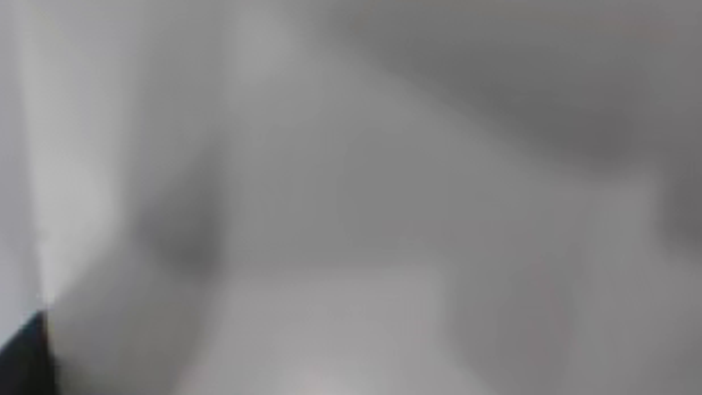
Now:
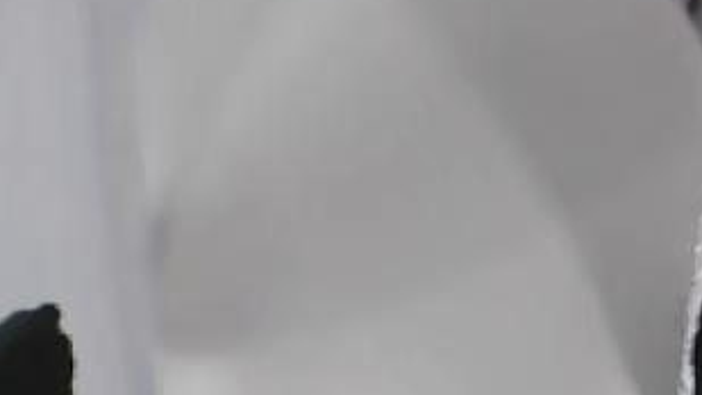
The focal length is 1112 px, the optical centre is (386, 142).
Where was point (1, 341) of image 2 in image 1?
on the gripper
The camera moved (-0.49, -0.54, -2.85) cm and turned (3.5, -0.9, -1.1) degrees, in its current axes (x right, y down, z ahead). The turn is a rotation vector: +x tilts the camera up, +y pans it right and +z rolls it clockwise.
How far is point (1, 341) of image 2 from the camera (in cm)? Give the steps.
Same point in image 1: it moves with the camera, so can't triangulate
Depth: about 10.8 cm
